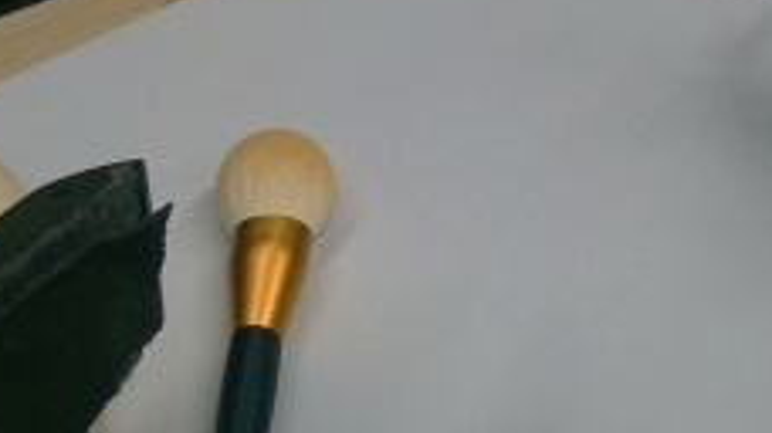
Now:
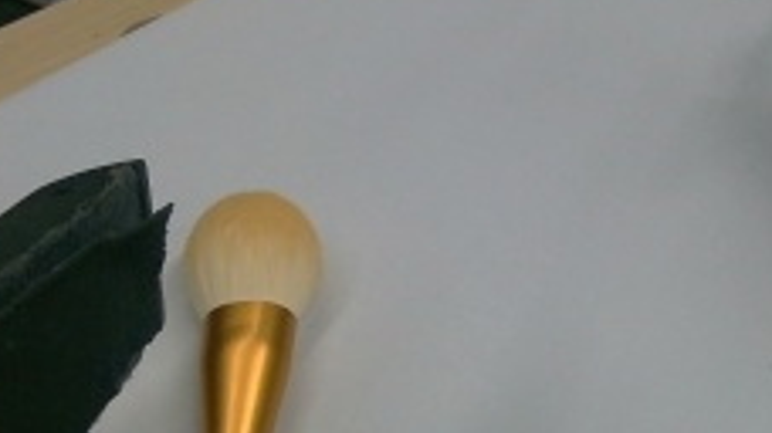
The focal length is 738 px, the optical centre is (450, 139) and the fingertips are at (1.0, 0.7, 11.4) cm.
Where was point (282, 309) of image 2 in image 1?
[301, 224]
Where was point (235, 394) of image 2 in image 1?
[260, 286]
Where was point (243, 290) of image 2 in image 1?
[268, 206]
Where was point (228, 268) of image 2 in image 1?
[255, 188]
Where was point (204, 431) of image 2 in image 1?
[231, 317]
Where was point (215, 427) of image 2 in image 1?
[241, 312]
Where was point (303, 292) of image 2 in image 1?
[319, 212]
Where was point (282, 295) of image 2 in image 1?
[302, 213]
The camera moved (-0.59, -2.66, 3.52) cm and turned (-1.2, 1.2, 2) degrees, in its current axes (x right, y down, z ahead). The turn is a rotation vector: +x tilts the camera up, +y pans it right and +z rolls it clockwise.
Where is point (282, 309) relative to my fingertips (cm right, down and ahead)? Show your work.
Same point in image 1: (301, 224)
Lens distortion: small
With the camera's turn undone = (301, 224) rotated by (1.2, -1.2, -2) degrees = (288, 214)
Shift in y = 214 - 309 = -95 px
Pixels from centre = 214 - 139 = 75 px
Depth = (focal length * move down - pixels from centre * move ahead) / shift = (738 * (-2.66) - 75 * 3.52) / (-95) = (-1963.08 - 264) / (-95) = -2227.08 / (-95) = 23.4 cm
Right of the camera = (x - centre x) * depth / focal length = (282 - 450) * 23.4 / 738 = -5.3 cm
Down from the camera = (y - centre y) * depth / focal length = (309 - 139) * 23.4 / 738 = 5.4 cm
From the fingertips = (right, down, depth) - fingertips = (-5.3, 5.4, 23.4) - (1.0, 0.7, 11.4) = (-6.3, 4.7, 12.0) cm
If I closed now, would that point be between the fingertips? no
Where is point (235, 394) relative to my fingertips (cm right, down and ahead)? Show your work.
Same point in image 1: (260, 286)
Lens distortion: small
With the camera's turn undone = (260, 286) rotated by (1.2, -1.2, -2) degrees = (249, 278)
Shift in y = 278 - 394 = -116 px
Pixels from centre = 278 - 139 = 139 px
Depth = (focal length * move down - pixels from centre * move ahead) / shift = (738 * (-2.66) - 139 * 3.52) / (-116) = (-1963.08 - 489.28) / (-116) = -2452.36 / (-116) = 21.1 cm
Right of the camera = (x - centre x) * depth / focal length = (235 - 450) * 21.1 / 738 = -6.1 cm
Down from the camera = (y - centre y) * depth / focal length = (394 - 139) * 21.1 / 738 = 7.3 cm
From the fingertips = (right, down, depth) - fingertips = (-6.1, 7.3, 21.1) - (1.0, 0.7, 11.4) = (-7.1, 6.6, 9.7) cm
If I closed now, would that point be between the fingertips? no
